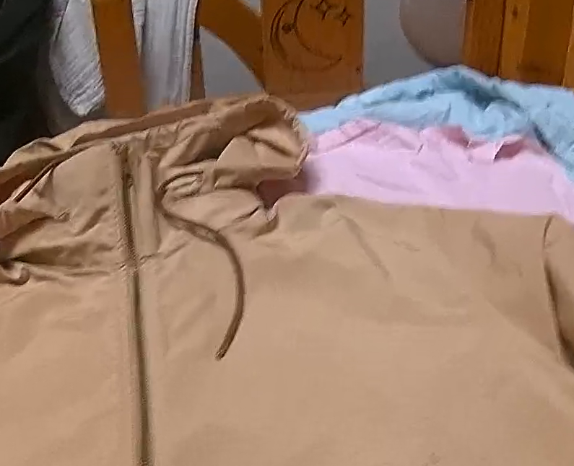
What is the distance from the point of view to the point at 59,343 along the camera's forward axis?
1.081 feet

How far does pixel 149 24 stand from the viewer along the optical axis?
0.916m

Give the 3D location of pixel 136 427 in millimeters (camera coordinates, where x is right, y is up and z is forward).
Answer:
(-85, -104, 273)

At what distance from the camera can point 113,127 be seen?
53.5 centimetres

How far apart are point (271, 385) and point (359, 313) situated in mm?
80

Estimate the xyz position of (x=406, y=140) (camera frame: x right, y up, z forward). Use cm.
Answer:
(12.2, 10.0, 54.5)

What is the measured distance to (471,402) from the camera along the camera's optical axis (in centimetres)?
27.2

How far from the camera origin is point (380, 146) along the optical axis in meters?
0.544

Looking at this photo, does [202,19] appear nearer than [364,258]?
No

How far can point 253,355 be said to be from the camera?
0.320m

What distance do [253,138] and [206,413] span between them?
0.979 feet

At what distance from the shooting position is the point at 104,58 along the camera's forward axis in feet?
1.838

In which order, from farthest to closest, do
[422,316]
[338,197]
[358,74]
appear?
[358,74] > [338,197] > [422,316]

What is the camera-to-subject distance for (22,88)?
806mm

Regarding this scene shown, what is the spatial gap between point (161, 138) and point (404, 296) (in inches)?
11.46

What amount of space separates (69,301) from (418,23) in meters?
2.033

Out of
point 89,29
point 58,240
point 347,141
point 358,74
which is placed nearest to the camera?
point 58,240

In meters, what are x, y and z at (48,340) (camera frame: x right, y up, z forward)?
(-0.162, -0.065, 0.333)

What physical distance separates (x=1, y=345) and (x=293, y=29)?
0.449 m

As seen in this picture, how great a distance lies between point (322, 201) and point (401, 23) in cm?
189.6

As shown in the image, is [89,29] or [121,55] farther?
[89,29]

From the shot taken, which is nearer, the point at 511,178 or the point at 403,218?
the point at 403,218

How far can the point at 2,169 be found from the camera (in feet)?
1.313
